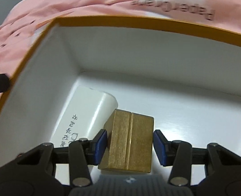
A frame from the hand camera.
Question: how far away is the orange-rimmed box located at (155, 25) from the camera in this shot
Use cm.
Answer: Somewhere near 15.8 centimeters.

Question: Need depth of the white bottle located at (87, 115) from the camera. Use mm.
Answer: Depth: 217 millimeters.

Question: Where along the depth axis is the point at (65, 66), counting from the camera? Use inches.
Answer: It's about 9.6 inches away.

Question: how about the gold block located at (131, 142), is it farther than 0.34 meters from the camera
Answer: no

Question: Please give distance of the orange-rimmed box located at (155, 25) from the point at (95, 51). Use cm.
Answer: It comes to 9.6 centimeters.

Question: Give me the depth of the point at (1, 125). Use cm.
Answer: Estimated at 15.1 centimeters.

